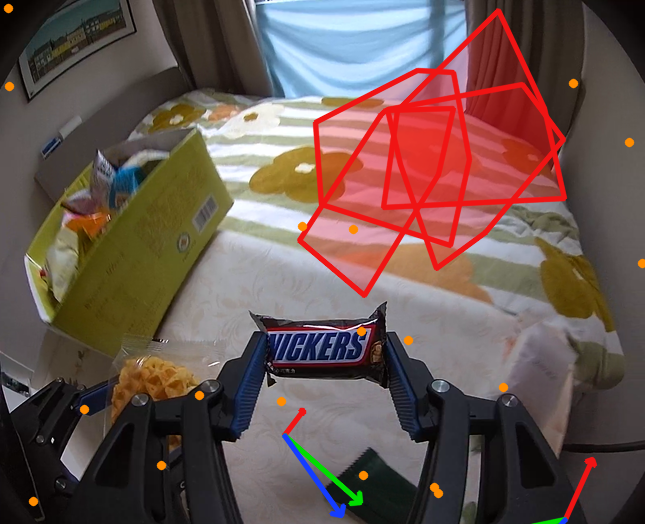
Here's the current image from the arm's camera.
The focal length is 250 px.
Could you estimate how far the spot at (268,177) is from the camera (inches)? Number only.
24.8

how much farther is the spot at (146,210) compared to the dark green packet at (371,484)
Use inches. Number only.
1.9

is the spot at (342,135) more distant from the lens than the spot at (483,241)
Yes.

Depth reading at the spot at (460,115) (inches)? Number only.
29.0

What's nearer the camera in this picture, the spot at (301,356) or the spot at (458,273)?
spot at (301,356)

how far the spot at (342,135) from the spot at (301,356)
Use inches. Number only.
30.0

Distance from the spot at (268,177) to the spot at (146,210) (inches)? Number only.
19.3

